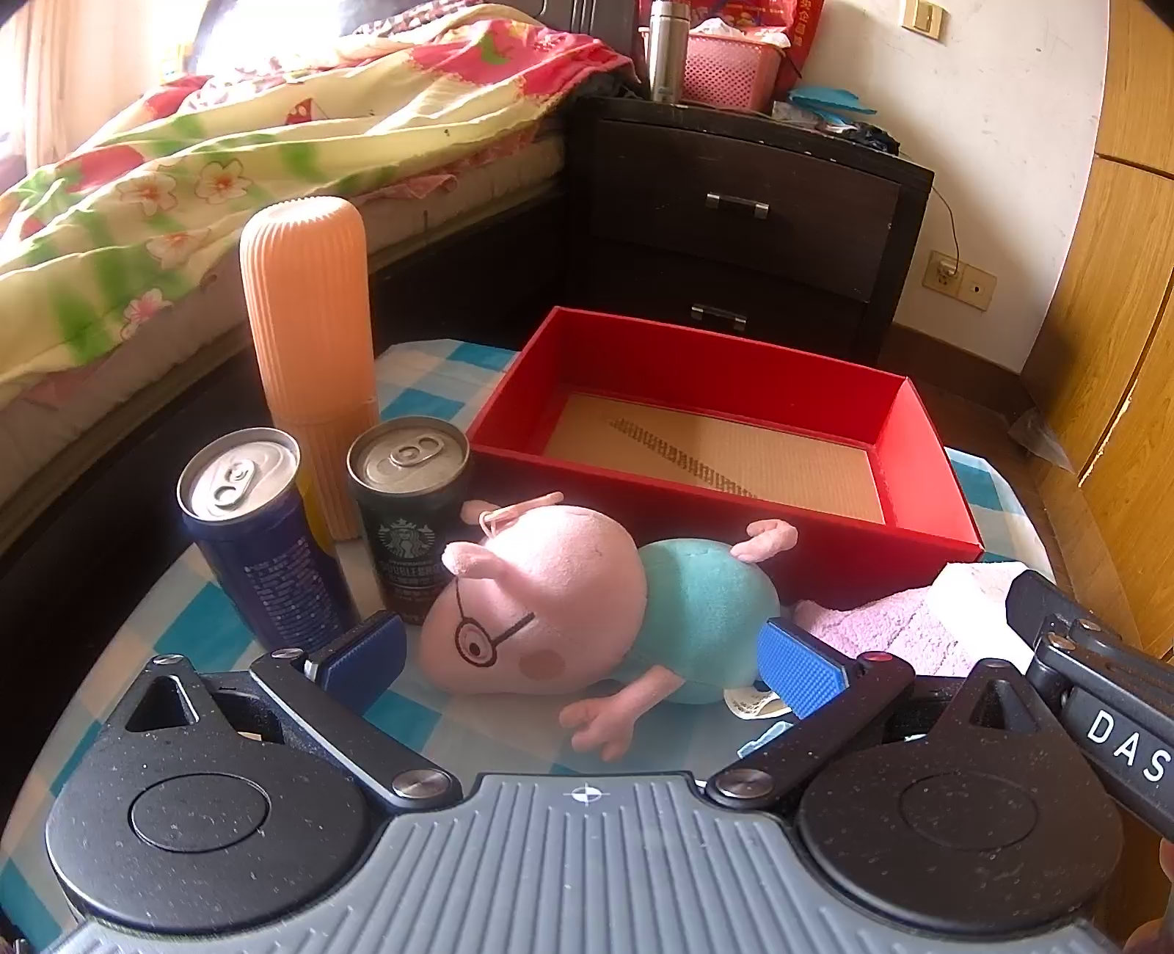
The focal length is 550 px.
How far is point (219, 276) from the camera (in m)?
0.29
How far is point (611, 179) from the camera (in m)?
0.74
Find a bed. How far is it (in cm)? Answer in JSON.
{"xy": [221, 168], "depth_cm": 30.7}
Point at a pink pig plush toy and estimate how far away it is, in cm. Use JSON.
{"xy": [579, 602], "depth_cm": 19.1}
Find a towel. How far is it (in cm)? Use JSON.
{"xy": [895, 623], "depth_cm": 20.9}
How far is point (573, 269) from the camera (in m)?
0.87
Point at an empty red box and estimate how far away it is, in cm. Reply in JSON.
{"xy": [720, 448], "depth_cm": 39.0}
